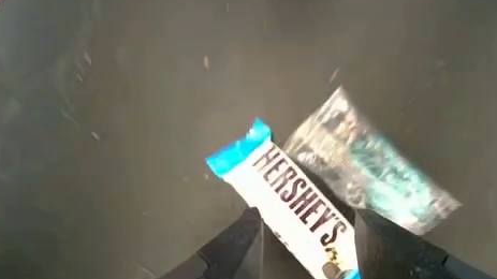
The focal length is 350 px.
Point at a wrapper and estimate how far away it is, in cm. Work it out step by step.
Pixel: (252, 163)
Edges: (275, 234), (322, 194)
Size in pixels = sqrt((322 - 275)^2 + (234 - 194)^2) = 62 px
True size ≈ 2.8 cm
Depth = focal length * true size / size in pixels = 350 * 2.8 / 62 = 15.8 cm
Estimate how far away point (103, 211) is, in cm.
17.5
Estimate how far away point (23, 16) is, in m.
0.189
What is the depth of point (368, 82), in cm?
16.7
